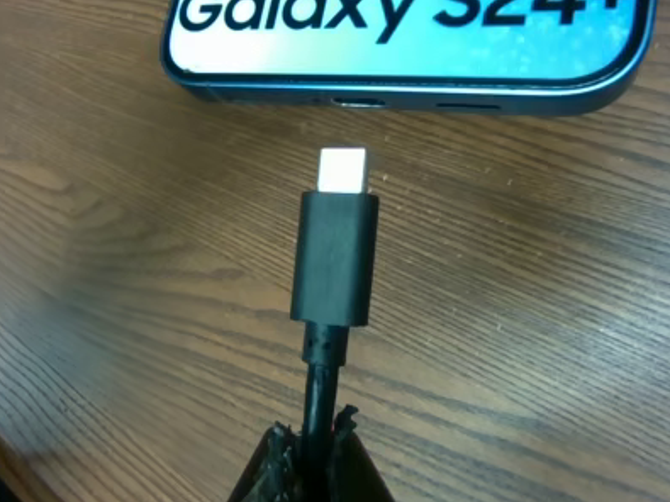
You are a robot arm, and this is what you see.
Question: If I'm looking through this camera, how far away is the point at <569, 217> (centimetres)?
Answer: ~25.3 cm

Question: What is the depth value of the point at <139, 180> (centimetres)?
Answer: ~38.1 cm

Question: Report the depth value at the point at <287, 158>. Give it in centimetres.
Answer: ~33.1 cm

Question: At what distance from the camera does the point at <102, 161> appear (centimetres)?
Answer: ~40.3 cm

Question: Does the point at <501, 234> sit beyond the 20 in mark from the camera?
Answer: no

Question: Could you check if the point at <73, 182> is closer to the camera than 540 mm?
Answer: yes

